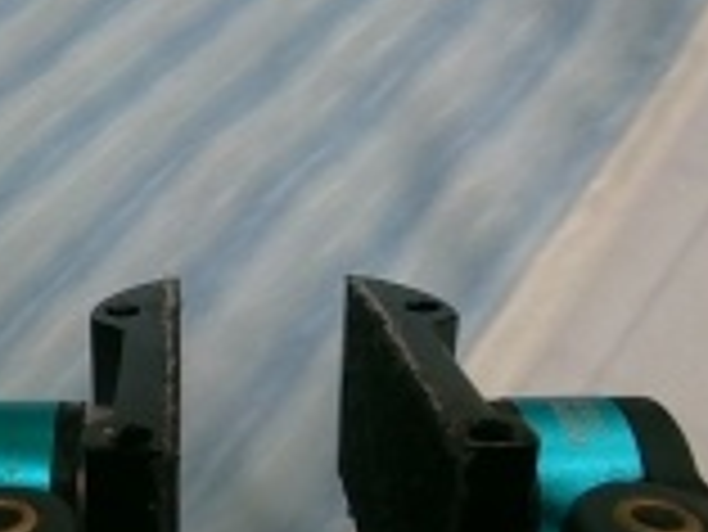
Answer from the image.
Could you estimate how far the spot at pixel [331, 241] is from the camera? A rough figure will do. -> 166 mm
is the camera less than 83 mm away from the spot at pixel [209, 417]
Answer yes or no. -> No
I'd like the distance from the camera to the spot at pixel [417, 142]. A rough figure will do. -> 183 mm
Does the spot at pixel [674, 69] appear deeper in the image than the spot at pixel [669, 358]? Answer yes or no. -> Yes
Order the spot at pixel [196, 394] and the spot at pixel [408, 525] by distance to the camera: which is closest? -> The spot at pixel [408, 525]
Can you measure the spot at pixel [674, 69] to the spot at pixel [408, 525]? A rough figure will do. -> 140 mm
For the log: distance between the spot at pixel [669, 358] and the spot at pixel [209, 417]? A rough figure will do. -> 70 mm
